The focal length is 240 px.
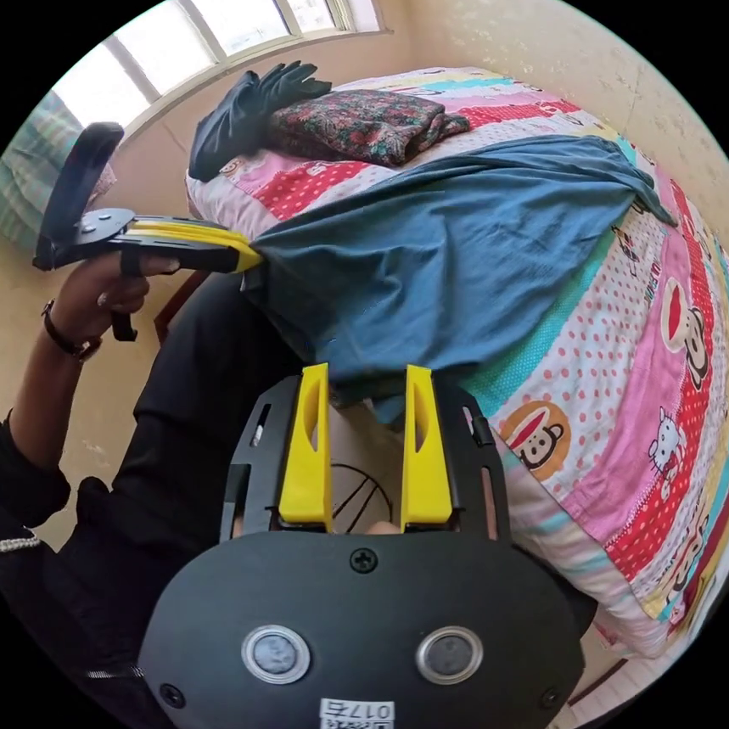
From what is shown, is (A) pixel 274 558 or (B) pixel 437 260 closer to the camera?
(A) pixel 274 558

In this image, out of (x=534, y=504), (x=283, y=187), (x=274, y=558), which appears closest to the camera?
(x=274, y=558)

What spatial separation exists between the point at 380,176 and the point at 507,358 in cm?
28.7

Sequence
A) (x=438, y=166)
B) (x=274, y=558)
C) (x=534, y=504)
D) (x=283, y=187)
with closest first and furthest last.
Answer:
(x=274, y=558) < (x=534, y=504) < (x=438, y=166) < (x=283, y=187)

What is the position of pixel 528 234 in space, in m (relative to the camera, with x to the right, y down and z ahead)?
(0.184, -0.148, 0.208)

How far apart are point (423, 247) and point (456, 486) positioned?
0.218 m

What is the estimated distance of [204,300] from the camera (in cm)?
27.4

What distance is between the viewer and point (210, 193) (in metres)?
0.377

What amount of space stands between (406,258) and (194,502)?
0.332 m

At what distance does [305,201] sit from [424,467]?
349 mm

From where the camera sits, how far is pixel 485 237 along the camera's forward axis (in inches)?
8.52

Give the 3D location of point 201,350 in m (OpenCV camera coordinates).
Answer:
(-0.191, -0.019, 0.240)

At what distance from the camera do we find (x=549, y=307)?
19.3 centimetres

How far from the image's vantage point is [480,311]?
20.0cm

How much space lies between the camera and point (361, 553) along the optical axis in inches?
1.75

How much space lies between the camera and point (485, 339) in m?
0.194

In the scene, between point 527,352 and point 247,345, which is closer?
point 527,352

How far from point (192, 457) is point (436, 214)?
371 mm

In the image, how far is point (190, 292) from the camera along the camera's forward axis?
1178 millimetres

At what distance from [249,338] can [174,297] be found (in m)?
1.357

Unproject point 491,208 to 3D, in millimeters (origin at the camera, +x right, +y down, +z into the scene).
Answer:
(150, -186, 223)

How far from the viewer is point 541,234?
0.678 feet

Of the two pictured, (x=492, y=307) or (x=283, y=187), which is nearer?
(x=492, y=307)
